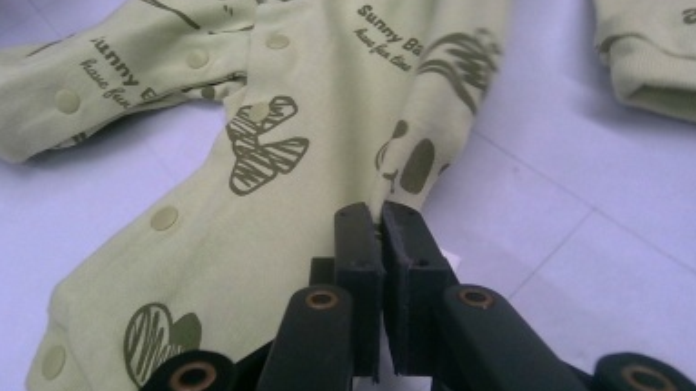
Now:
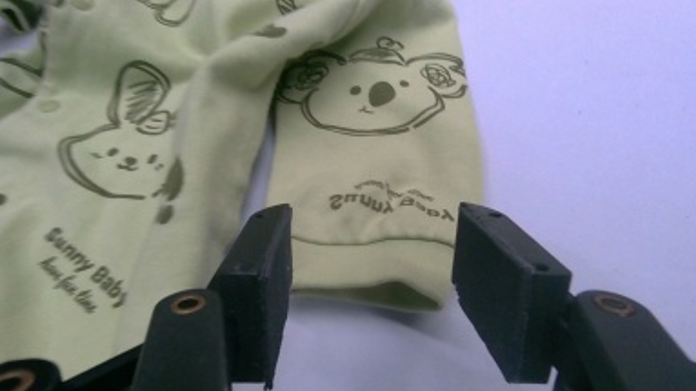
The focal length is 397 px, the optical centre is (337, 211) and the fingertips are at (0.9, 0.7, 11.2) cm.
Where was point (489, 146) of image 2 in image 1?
out of view
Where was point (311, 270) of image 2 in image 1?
[664, 73]
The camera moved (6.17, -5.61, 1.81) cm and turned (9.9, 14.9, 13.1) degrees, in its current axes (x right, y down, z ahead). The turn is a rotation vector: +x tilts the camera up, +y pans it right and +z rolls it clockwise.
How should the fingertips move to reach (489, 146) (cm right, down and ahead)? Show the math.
Match in image 1: out of view, so can't triangulate
Depth by eye ≈ 17.5 cm
Right of the camera = (x - centre x) * depth / focal length = (489 - 337) * 17.5 / 397 = 6.7 cm
Down from the camera = (y - centre y) * depth / focal length = (146 - 211) * 17.5 / 397 = -2.9 cm
From the fingertips = (right, down, depth) - fingertips = (6.7, -2.9, 17.5) - (0.9, 0.7, 11.2) = (5.8, -3.6, 6.3) cm
Between the fingers? no
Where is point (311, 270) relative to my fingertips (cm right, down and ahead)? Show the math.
Match in image 1: (664, 73)
Lens distortion: small
With the camera's turn undone = (664, 73) rotated by (-9.9, -14.9, -13.1) degrees = (485, 113)
Parallax in x = 485 - 311 = 174 px
Pixels from centre = 485 - 337 = 148 px
Depth = (focal length * move right - pixels from centre * move ahead) / parallax = (397 * 6.17 - 148 * 1.81) / 174 = (2449.49 - 267.88) / 174 = 2181.61 / 174 = 12.5 cm
Right of the camera = (x - centre x) * depth / focal length = (311 - 337) * 12.5 / 397 = -0.8 cm
Down from the camera = (y - centre y) * depth / focal length = (270 - 211) * 12.5 / 397 = 1.9 cm
From the fingertips = (right, down, depth) - fingertips = (-0.8, 1.9, 12.5) - (0.9, 0.7, 11.2) = (-1.7, 1.2, 1.3) cm
Between the fingers? maybe
